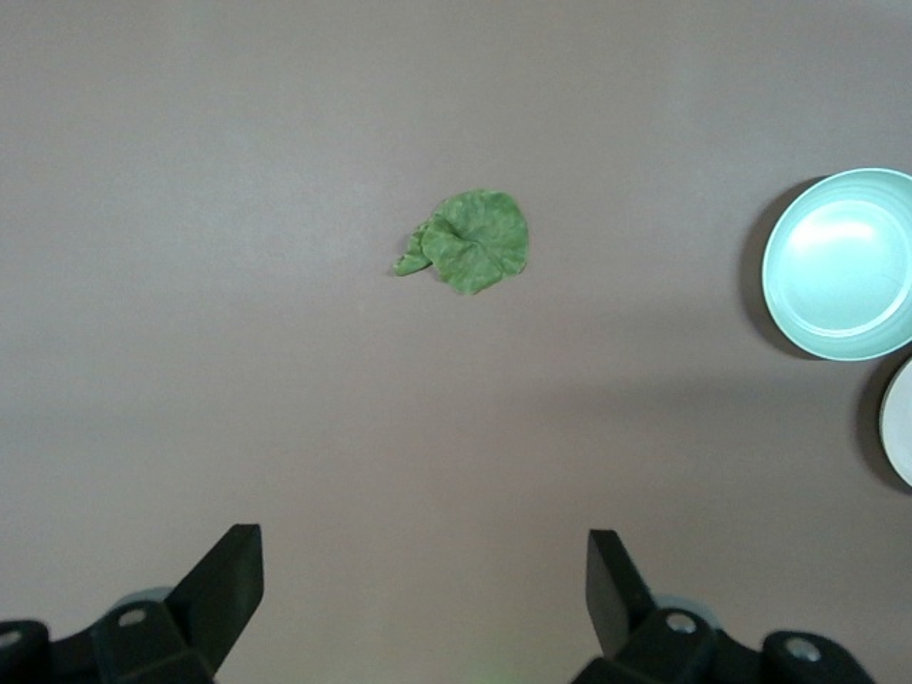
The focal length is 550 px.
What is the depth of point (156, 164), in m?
0.593
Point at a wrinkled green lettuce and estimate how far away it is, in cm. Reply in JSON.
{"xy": [473, 238], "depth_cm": 59.1}
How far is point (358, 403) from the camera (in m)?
0.631
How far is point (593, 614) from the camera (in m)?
0.140
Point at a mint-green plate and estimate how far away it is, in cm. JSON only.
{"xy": [837, 260], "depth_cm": 58.8}
